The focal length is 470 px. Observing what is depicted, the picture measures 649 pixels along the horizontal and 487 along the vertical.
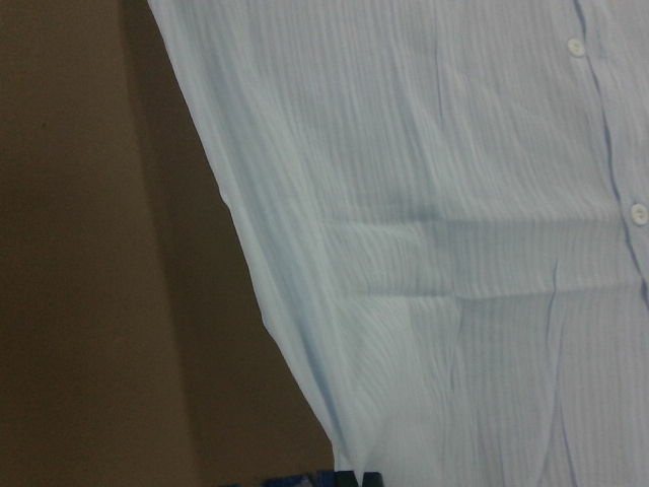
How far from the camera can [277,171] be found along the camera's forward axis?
0.806 ft

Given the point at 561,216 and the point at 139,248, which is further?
the point at 561,216

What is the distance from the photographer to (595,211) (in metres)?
0.271

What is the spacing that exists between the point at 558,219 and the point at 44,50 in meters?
0.293

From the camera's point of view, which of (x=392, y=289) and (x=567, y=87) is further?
(x=567, y=87)

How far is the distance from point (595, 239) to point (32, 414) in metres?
0.304

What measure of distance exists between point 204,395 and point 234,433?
2.3cm

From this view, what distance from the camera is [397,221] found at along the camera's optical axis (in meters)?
0.253

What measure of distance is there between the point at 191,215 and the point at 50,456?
0.128m

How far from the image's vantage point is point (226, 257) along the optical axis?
240mm

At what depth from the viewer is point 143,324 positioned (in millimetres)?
229

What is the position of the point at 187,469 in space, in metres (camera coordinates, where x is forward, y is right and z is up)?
(0.221, -0.065, -0.104)

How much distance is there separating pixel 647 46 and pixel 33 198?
1.209ft

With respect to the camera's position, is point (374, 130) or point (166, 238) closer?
point (166, 238)

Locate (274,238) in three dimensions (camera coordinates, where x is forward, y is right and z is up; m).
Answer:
(0.228, -0.025, 0.004)

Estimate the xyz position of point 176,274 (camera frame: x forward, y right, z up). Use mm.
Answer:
(235, -74, -14)

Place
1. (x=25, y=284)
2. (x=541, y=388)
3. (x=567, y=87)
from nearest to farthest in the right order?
(x=25, y=284)
(x=541, y=388)
(x=567, y=87)

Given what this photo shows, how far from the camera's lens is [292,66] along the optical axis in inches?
10.33

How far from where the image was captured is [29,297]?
0.224m

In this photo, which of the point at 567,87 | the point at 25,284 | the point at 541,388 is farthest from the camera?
the point at 567,87

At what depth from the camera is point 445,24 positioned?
0.279 meters

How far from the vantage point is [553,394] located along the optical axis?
24.8 centimetres

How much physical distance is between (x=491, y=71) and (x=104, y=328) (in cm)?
25.4
